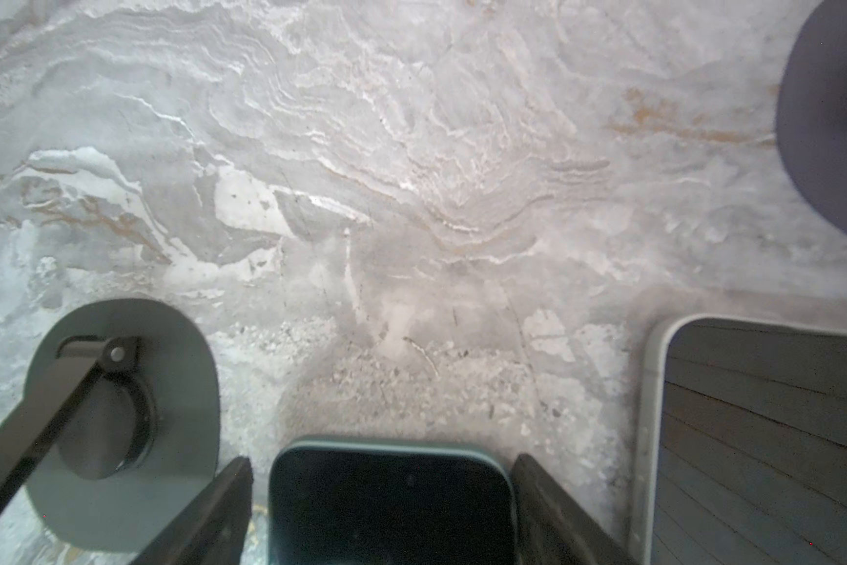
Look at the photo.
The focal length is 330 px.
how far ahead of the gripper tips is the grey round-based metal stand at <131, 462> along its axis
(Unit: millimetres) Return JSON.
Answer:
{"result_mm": 16}
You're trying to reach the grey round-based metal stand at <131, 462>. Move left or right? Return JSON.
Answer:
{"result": "left"}
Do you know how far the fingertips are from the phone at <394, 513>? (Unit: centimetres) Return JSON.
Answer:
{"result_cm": 1.1}
